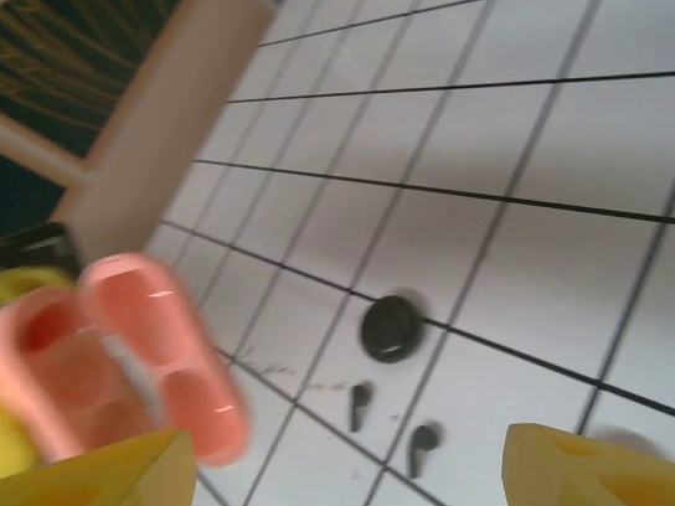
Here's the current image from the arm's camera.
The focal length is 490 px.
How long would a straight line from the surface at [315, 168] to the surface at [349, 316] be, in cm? 18.7 centimeters
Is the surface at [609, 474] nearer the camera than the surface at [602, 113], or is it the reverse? the surface at [609, 474]
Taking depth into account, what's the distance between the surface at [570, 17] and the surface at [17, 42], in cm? 62.8 centimeters
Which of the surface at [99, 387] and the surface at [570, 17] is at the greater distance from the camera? the surface at [570, 17]
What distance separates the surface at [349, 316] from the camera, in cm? 39.2 centimeters
